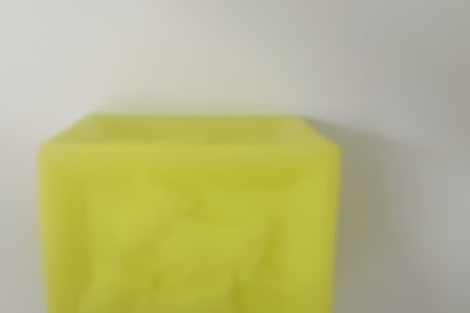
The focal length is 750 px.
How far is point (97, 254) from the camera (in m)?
0.14
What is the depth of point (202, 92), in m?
0.18
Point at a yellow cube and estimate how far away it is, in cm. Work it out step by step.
Pixel: (189, 227)
Endpoints: (45, 267), (332, 267)
Apparent size = 332 − 45 = 287 px
True size ≈ 5.4 cm
Distance from the camera = focal length × true size / apparent size = 750 × 5.4 / 287 = 14.1 cm
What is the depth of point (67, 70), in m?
0.18
